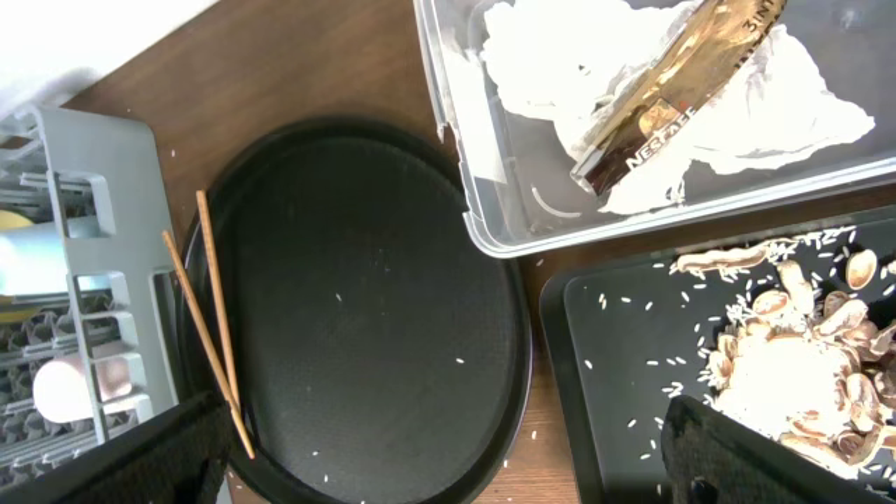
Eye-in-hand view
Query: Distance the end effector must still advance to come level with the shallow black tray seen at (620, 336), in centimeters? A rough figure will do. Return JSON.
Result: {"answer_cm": 19}
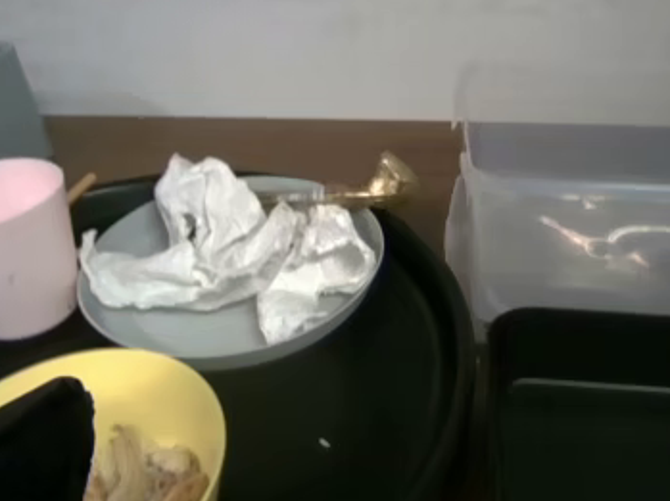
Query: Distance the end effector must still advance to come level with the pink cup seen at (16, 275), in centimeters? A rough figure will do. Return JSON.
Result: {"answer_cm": 20}
